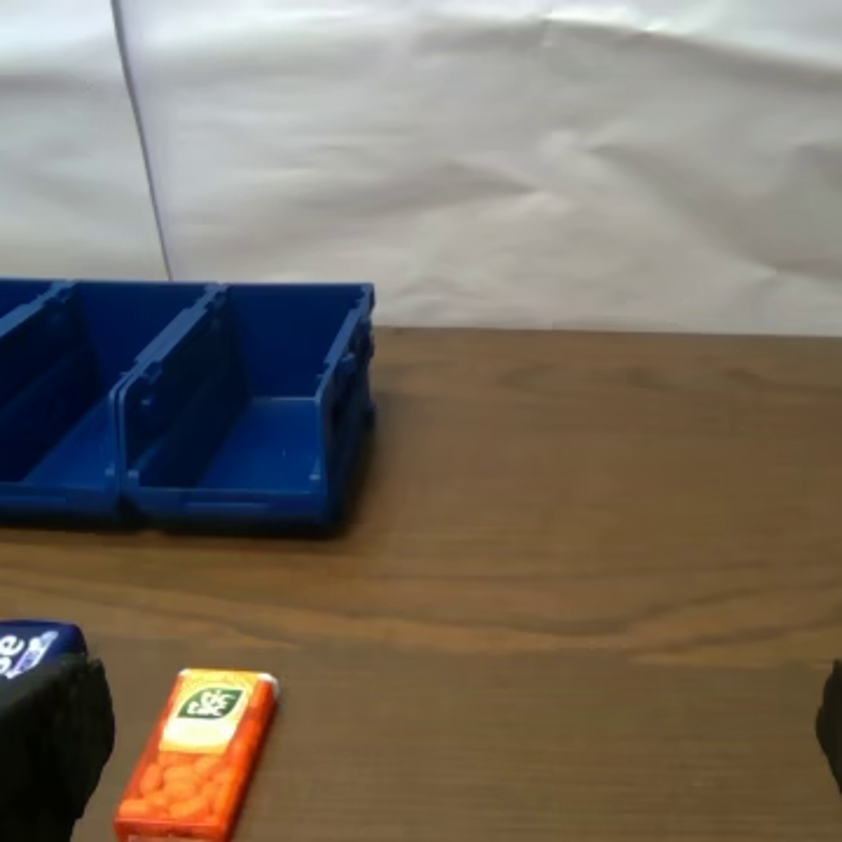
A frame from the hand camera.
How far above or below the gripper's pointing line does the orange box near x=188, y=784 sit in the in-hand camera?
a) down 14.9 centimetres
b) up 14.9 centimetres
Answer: a
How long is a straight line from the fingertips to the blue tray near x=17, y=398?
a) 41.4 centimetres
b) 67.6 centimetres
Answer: a
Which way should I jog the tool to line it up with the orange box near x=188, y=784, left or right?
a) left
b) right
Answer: a
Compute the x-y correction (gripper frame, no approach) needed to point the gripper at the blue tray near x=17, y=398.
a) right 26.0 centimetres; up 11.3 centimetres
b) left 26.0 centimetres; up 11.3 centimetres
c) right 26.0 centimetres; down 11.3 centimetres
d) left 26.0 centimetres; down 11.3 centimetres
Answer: d
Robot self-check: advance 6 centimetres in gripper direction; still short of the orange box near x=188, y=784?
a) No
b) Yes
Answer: b
